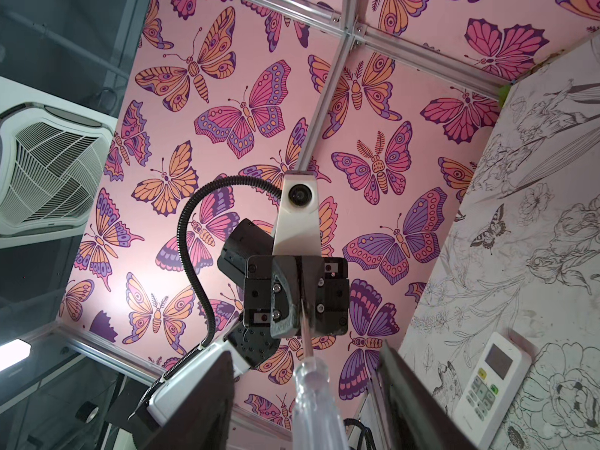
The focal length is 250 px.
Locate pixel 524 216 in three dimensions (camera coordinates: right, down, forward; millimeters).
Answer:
(346, -13, 381)

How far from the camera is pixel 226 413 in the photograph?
0.088 metres

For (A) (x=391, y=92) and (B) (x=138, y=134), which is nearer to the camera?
(A) (x=391, y=92)

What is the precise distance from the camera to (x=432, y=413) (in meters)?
0.064

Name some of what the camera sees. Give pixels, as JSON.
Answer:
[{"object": "clear handle", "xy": [315, 398]}]

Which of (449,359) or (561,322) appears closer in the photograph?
(561,322)

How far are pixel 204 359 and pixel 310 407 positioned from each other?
1.054ft

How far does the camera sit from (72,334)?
787 millimetres

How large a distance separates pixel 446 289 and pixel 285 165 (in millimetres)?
467

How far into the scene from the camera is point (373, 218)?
0.666m

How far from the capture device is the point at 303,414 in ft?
0.269

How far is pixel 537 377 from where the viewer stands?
0.935ft

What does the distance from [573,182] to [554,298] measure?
0.147 metres

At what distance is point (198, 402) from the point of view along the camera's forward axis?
2.78 inches

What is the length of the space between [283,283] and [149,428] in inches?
13.50

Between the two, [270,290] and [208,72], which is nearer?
[270,290]

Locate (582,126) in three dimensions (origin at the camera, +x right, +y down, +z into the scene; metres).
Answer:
(0.389, -0.127, 0.336)

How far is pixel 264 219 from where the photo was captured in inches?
27.67
